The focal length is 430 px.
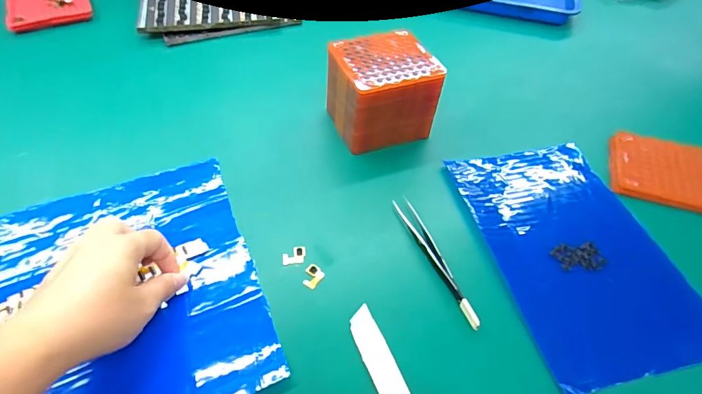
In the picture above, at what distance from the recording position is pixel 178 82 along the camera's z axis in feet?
1.67

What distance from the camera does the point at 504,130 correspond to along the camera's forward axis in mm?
465

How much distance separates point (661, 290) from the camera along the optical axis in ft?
1.12

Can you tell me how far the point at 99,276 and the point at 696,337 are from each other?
411mm

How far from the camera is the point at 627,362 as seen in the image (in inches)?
11.88

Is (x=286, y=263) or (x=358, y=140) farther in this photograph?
(x=358, y=140)

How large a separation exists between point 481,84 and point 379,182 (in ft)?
0.69

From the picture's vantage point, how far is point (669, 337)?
12.37 inches

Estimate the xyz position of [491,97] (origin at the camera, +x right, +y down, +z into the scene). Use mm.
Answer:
(164, -116, 497)

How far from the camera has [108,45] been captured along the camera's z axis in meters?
0.55

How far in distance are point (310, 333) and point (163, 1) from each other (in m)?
0.53

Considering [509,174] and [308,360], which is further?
[509,174]

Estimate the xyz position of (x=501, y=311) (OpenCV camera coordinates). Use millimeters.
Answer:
(112, 85, 318)

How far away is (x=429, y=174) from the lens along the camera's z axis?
16.59 inches

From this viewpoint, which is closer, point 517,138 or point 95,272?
point 95,272

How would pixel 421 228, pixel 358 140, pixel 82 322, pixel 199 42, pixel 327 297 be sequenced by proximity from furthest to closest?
pixel 199 42, pixel 358 140, pixel 421 228, pixel 327 297, pixel 82 322

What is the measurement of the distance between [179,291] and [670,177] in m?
0.45

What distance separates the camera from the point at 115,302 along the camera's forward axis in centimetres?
24.8

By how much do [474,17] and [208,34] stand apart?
0.39 metres

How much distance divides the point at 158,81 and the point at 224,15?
0.14 metres

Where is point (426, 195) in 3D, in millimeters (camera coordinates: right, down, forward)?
(70, -2, 396)

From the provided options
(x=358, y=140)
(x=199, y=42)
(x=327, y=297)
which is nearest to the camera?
(x=327, y=297)

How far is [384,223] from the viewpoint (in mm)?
369
